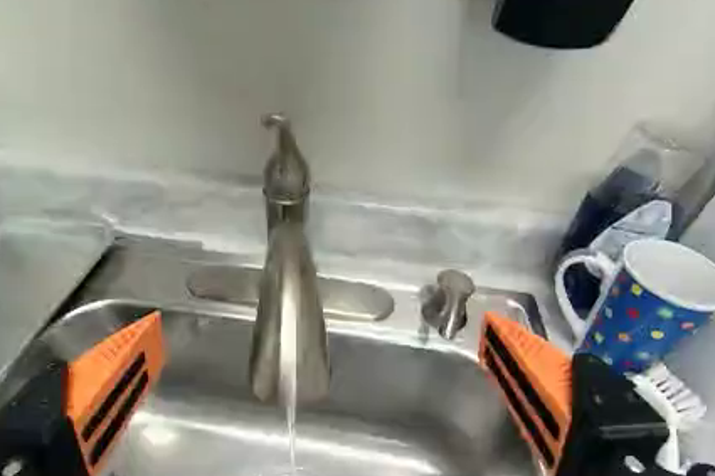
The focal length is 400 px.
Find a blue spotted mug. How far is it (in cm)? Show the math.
Location: (641, 315)
Endpoints: (636, 241), (657, 361)
Span in pixels = sqrt((657 - 636)^2 + (361 - 241)^2) = 122 px
True span ≈ 11.3 cm
Depth = focal length * true span / span in pixels = 400 * 11.3 / 122 = 37.0 cm
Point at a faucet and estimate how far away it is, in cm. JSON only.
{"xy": [288, 296], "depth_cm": 24.9}
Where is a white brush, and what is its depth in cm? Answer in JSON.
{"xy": [675, 401], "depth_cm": 35.3}
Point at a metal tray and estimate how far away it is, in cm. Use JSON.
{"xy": [34, 273], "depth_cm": 50.7}
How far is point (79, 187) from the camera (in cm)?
55.5
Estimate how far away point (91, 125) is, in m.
0.517
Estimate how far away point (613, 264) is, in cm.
38.8
